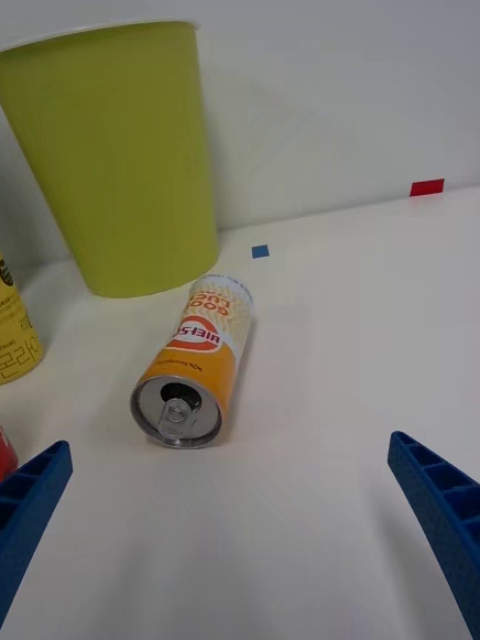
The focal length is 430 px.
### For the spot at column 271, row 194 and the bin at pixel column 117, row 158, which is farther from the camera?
the spot at column 271, row 194

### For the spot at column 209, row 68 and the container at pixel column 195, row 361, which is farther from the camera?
the spot at column 209, row 68

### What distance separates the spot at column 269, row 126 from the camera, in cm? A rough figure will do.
54 centimetres

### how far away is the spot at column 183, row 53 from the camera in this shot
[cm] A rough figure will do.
37 centimetres

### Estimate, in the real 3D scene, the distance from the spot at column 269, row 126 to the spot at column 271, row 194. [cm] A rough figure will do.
8 centimetres

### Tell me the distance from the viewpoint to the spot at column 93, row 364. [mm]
343 millimetres

